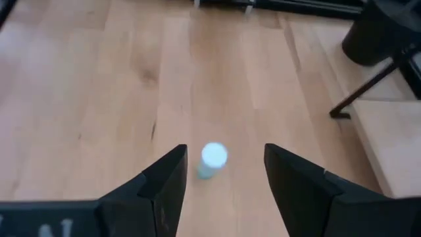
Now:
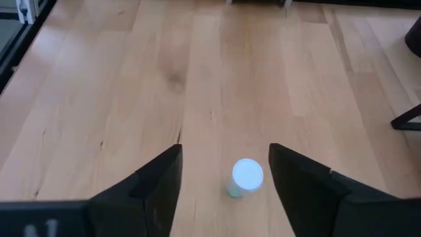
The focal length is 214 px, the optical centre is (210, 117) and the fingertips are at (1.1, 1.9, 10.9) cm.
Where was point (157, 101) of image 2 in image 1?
[132, 97]
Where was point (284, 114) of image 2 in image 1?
[246, 108]
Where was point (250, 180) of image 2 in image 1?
[217, 160]
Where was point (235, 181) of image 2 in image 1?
[205, 161]
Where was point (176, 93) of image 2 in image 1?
[150, 89]
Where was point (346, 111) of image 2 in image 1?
[295, 104]
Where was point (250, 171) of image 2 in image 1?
[216, 153]
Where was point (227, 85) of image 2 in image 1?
[196, 83]
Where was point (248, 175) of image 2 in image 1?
[216, 156]
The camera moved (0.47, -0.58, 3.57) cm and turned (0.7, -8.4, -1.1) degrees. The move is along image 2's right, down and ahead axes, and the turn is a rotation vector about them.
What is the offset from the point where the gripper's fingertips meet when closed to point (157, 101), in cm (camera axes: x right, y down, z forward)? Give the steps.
Match in image 1: (132, 97)
Lens distortion: small
Corrected for the turn = (132, 97) rotated by (-0.7, 8.4, 1.1) degrees = (166, 99)
Shift in x = 166 - 157 = 9 px, too small to triangulate
Depth by eye ≈ 28.0 cm
Right of the camera = (x - centre x) · depth / focal length = (157 - 210) · 28.0 / 214 = -6.9 cm
Down from the camera = (y - centre y) · depth / focal length = (101 - 117) · 28.0 / 214 = -2.1 cm
Offset = (right, down, depth) - fingertips = (-6.9, -2.1, 28.0) - (1.1, 1.9, 10.9) = (-8.0, -4.0, 17.1) cm
Is that point where the fingertips would close? no
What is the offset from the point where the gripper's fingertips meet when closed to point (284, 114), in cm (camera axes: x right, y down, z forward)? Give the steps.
Match in image 1: (246, 108)
Lens distortion: small
Corrected for the turn = (246, 108) rotated by (-0.7, 8.4, 1.1) degrees = (279, 111)
Shift in x = 279 - 284 = -5 px, too small to triangulate
Depth by eye ≈ 27.8 cm
Right of the camera = (x - centre x) · depth / focal length = (284 - 210) · 27.8 / 214 = 9.6 cm
Down from the camera = (y - centre y) · depth / focal length = (114 - 117) · 27.8 / 214 = -0.4 cm
Offset = (right, down, depth) - fingertips = (9.6, -0.4, 27.8) - (1.1, 1.9, 10.9) = (8.5, -2.3, 16.9) cm
Is that point where the fingertips would close? no
